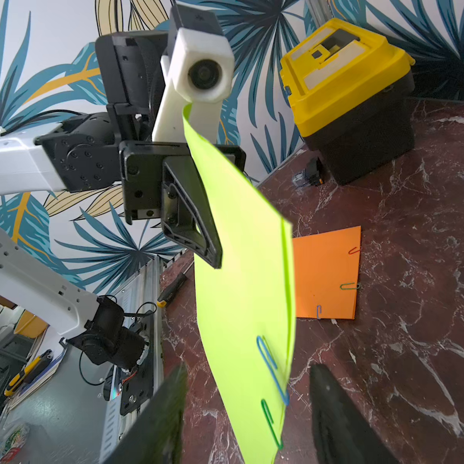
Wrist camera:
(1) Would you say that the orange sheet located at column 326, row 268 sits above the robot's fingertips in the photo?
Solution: yes
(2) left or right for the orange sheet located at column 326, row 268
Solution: right
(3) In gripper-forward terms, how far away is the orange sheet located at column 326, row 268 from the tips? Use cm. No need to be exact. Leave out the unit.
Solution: 28
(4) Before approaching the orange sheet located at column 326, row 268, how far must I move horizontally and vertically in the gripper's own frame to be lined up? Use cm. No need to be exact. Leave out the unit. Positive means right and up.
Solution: (12, -15)
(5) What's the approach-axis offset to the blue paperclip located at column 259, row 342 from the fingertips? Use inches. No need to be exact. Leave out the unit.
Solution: 1
